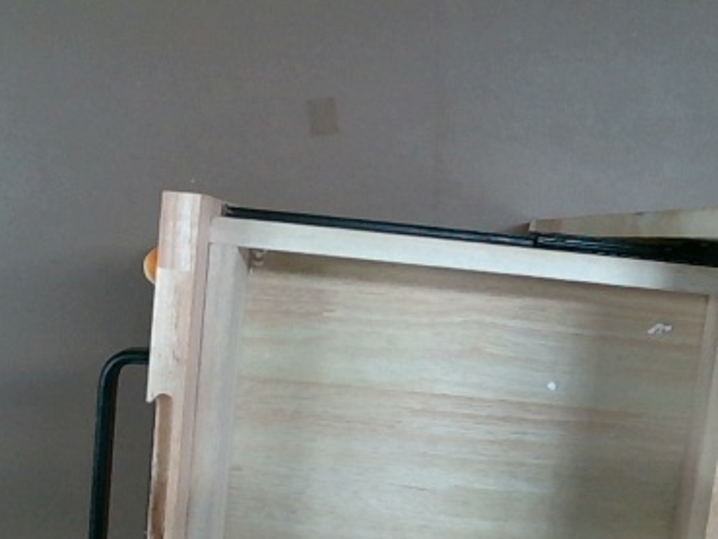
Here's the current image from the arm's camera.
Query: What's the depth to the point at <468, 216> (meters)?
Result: 0.636 meters
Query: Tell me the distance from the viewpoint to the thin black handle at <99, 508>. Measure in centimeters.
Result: 36.9 centimeters
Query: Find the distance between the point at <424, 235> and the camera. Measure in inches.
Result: 14.7 inches
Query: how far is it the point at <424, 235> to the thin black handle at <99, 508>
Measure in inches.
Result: 8.5 inches
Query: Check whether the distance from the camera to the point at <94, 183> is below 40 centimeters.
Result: nope
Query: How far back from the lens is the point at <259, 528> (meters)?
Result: 0.424 meters
